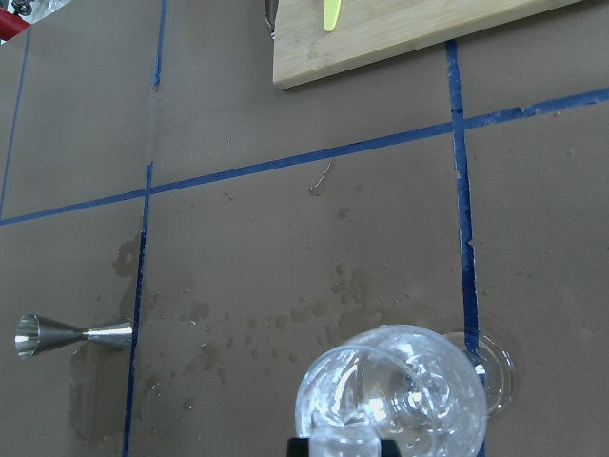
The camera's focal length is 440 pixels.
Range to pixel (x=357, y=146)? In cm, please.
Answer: 43.0
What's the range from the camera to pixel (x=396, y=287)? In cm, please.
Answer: 38.4
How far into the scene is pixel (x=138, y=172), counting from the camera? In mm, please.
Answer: 603
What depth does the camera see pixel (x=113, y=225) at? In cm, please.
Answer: 61.1
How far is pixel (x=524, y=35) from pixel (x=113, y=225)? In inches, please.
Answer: 21.1
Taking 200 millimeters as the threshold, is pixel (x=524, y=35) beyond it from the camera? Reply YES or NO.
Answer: YES
